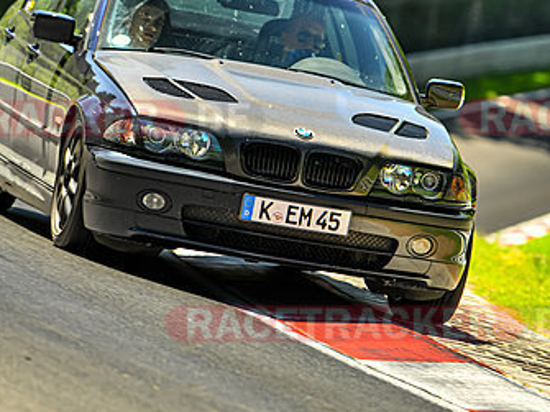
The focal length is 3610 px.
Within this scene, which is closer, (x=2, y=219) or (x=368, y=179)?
(x=368, y=179)

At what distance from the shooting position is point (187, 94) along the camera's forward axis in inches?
707

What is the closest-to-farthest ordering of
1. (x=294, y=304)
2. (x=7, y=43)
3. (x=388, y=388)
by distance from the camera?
(x=388, y=388) < (x=294, y=304) < (x=7, y=43)

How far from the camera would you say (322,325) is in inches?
701

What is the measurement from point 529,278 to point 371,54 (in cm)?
814

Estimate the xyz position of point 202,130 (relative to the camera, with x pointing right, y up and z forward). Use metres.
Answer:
(-0.35, 0.37, 17.51)

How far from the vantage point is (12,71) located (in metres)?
21.6

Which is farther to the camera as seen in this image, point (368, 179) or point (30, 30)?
point (30, 30)

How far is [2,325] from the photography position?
14.6 m

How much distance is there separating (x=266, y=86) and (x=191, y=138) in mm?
1191

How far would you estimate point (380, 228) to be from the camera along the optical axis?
18.0 metres

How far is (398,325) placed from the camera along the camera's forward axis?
18906 millimetres

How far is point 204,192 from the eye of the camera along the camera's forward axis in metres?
17.4

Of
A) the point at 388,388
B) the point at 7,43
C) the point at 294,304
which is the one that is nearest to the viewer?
the point at 388,388

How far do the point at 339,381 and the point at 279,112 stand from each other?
292 centimetres

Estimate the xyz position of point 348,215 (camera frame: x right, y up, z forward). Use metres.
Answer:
(0.37, -0.05, 17.83)

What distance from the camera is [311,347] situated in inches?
653

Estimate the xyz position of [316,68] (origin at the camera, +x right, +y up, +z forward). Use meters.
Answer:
(0.23, 0.76, 19.96)

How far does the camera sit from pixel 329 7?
20.8m

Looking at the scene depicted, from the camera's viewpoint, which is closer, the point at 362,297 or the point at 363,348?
the point at 363,348

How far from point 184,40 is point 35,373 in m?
6.74

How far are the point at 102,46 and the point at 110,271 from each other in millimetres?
1718

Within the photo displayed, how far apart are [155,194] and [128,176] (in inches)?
6.1
